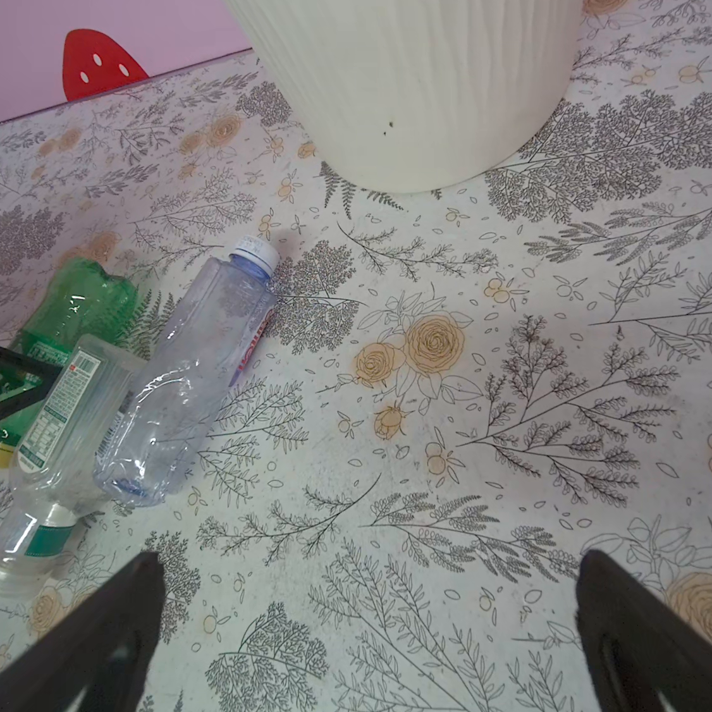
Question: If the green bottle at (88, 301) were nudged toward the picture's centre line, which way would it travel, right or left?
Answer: right

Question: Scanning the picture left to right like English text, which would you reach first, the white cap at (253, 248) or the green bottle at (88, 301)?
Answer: the green bottle

